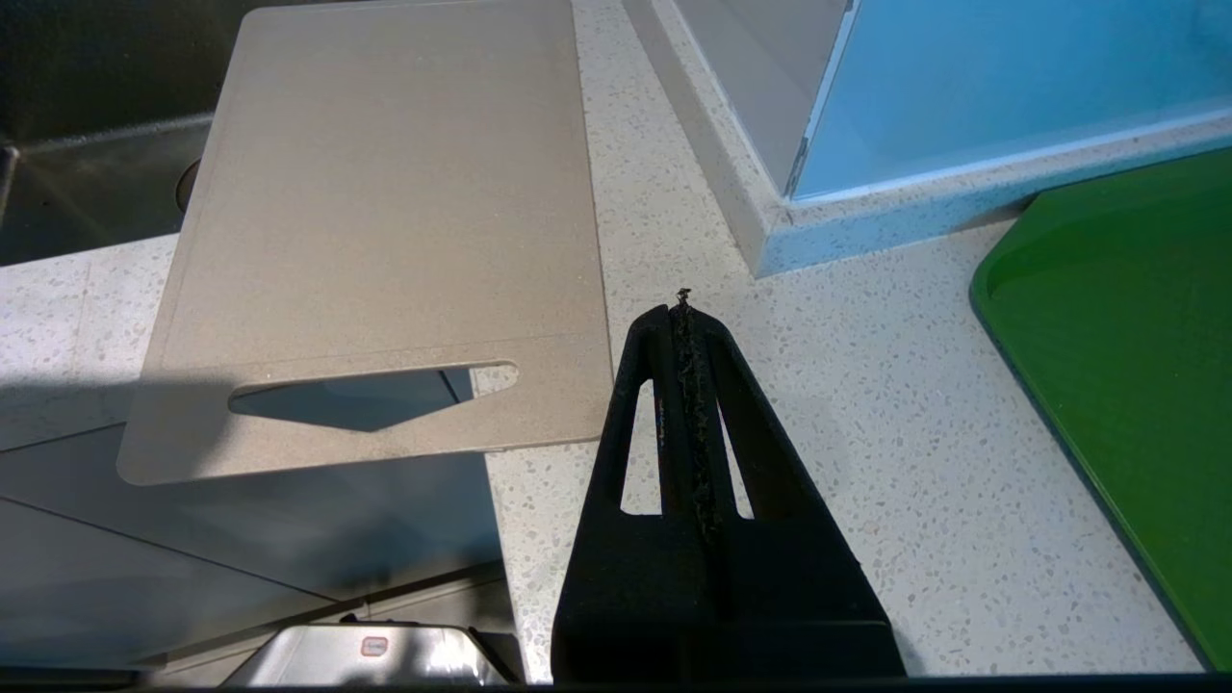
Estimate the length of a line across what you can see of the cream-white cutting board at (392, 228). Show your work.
True size ~ 25.5 cm
Endpoints: (176, 249), (593, 209)
Apparent size = sqrt((593 - 176)**2 + (249 - 209)**2) = 419 px
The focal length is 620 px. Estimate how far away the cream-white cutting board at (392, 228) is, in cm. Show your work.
Depth = focal length * true size / apparent size = 620 * 25.5 / 419 = 37.7 cm
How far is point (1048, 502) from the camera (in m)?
0.306
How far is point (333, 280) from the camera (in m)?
0.363
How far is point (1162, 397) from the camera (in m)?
0.332
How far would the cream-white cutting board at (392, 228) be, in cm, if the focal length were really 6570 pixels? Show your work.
Depth = focal length * true size / apparent size = 6570 * 25.5 / 419 = 399.8 cm
